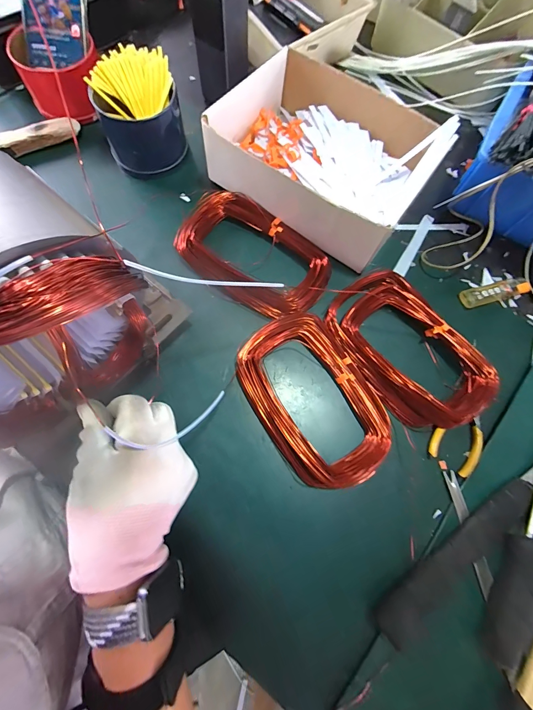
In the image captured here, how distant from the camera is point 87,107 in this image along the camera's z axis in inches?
16.39

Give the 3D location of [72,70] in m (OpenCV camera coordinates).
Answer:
(-0.240, -0.351, 0.376)

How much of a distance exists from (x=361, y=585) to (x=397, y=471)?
4.22 inches

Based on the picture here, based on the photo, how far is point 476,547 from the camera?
28.7cm

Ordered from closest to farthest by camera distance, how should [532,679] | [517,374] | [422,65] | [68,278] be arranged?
[68,278], [532,679], [517,374], [422,65]

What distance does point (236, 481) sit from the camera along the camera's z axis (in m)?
0.308

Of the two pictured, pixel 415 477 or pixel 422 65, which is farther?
pixel 422 65

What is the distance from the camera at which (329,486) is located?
0.300 m

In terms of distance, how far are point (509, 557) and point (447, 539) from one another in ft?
0.172

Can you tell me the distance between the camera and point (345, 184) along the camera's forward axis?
0.388 m

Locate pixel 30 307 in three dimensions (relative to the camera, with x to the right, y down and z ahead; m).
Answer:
(-0.117, -0.024, 0.151)

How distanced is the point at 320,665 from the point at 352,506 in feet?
0.421

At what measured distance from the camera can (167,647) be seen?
8.57 inches

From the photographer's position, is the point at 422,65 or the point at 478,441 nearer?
the point at 478,441

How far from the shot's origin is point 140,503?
207 millimetres

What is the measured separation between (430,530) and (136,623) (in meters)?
0.261

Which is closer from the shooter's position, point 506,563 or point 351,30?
point 506,563

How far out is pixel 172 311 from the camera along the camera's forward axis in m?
0.324

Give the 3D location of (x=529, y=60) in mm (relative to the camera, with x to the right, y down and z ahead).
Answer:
(324, -365, 390)

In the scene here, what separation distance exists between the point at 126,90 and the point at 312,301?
0.338 m

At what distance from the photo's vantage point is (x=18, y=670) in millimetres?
193

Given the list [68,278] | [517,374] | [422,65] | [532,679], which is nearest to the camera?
[68,278]

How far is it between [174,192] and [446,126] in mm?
336
